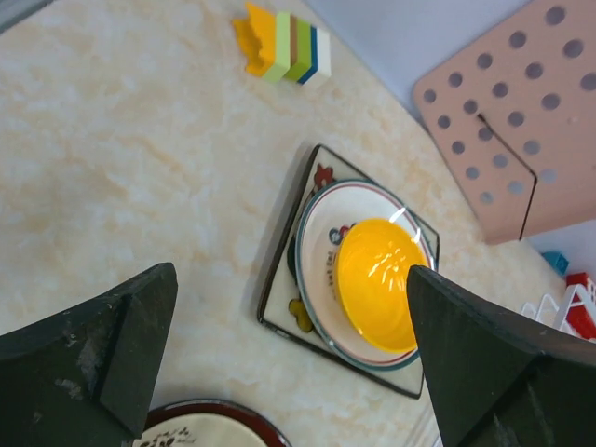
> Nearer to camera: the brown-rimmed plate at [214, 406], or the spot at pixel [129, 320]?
spot at pixel [129, 320]
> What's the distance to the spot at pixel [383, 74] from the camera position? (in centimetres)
60.4
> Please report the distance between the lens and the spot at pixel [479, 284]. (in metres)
0.583
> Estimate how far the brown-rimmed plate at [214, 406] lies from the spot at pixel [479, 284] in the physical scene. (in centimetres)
43.5
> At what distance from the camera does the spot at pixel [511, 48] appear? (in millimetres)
502
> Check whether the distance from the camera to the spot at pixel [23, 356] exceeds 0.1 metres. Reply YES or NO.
NO
